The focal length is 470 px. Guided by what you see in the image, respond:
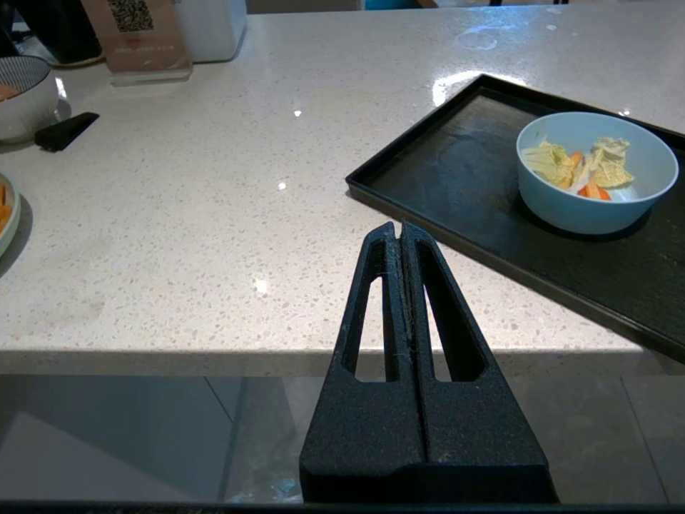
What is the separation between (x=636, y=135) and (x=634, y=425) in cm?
96.1

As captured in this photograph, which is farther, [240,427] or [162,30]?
[240,427]

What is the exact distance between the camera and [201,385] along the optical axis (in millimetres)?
841

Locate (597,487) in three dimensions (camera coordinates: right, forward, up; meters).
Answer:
(0.560, 0.986, -0.506)

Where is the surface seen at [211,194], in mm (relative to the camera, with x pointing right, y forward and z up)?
(-129, 464, 62)

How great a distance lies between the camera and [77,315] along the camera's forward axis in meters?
0.37

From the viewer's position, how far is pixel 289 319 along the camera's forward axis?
0.36m

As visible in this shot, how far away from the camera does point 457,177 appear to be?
45.0 cm

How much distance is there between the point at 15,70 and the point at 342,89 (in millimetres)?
380

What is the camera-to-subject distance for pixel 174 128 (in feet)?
1.81

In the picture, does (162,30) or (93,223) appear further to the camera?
(162,30)

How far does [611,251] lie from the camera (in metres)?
0.37

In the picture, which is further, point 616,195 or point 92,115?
point 92,115

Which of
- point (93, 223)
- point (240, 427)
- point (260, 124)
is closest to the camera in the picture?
point (93, 223)

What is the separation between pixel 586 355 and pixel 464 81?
0.40 meters

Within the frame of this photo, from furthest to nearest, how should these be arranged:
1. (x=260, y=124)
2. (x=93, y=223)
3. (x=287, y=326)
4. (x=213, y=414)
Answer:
1. (x=213, y=414)
2. (x=260, y=124)
3. (x=93, y=223)
4. (x=287, y=326)

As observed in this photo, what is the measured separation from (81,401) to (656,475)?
114.1cm

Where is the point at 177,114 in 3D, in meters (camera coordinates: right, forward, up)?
(-0.201, 0.572, 0.173)

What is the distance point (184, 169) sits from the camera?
0.49 m

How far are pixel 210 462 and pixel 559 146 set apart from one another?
0.80 metres

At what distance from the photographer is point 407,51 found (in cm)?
65.3

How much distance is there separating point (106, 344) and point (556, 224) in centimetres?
36.9

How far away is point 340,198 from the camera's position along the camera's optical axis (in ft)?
1.47
